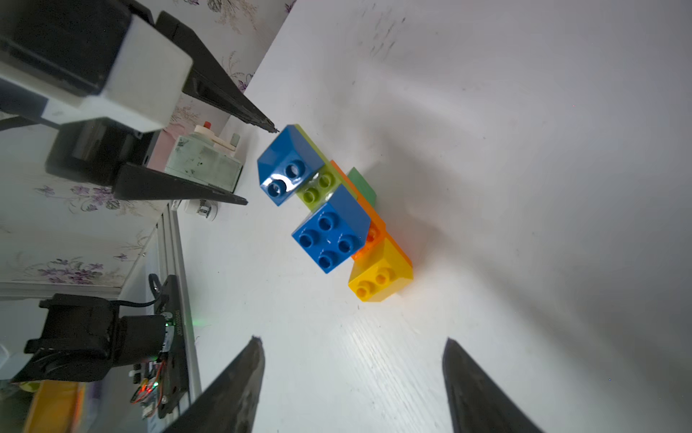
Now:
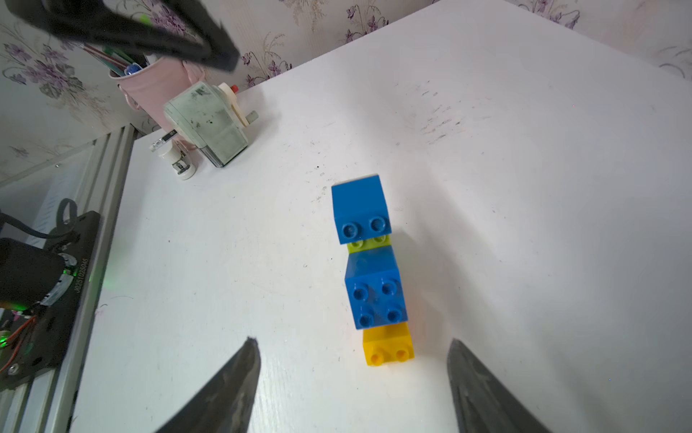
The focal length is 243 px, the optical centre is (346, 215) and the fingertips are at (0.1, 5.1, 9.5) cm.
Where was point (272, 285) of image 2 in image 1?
[292, 269]
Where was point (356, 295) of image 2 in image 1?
[304, 243]
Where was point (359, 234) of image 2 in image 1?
[283, 189]
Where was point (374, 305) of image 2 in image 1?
[325, 244]
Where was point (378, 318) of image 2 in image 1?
[333, 254]
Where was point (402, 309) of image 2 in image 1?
[349, 236]
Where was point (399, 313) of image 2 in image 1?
[347, 241]
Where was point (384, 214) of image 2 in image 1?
[299, 158]
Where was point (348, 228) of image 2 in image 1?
[272, 188]
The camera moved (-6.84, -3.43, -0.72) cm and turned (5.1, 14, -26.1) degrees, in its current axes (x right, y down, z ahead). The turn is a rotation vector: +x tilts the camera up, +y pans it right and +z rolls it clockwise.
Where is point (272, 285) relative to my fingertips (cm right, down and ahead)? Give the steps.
Match in image 1: (292, 269)
Lens distortion: small
Corrected for the turn = (292, 269) rotated by (-5.1, -14, 26.1) degrees = (198, 251)
Shift in x = 198 - 272 = -74 px
Pixels from centre = 198 - 346 = -148 px
Depth = (focal length · move right - pixels from centre · move ahead) / shift = (243 · (-6.84) - (-148) · (-0.72)) / (-74) = (-1662.12 - 106.56) / (-74) = -1768.68 / (-74) = 23.9 cm
Right of the camera ≈ -7.3 cm
Down from the camera ≈ 6.4 cm
From the fingertips = (right, down, depth) - fingertips = (-7.3, 6.4, 23.9) - (0.1, 5.1, 9.5) = (-7.4, 1.3, 14.4) cm
Would closing now pinch that exact spot? no
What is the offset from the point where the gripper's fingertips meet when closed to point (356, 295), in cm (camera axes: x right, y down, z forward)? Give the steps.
Match in image 1: (304, 243)
Lens distortion: small
Corrected for the turn = (304, 243) rotated by (-5.1, -14, 26.1) degrees = (226, 230)
Shift in x = 226 - 356 = -130 px
Pixels from centre = 226 - 346 = -120 px
Depth = (focal length · move right - pixels from centre · move ahead) / shift = (243 · (-6.84) - (-120) · (-0.72)) / (-130) = (-1662.12 - 86.4) / (-130) = -1748.52 / (-130) = 13.5 cm
Right of the camera ≈ 0.5 cm
Down from the camera ≈ 4.1 cm
From the fingertips = (right, down, depth) - fingertips = (0.5, 4.1, 13.5) - (0.1, 5.1, 9.5) = (0.4, -1.0, 4.0) cm
Would closing now pinch that exact spot? no
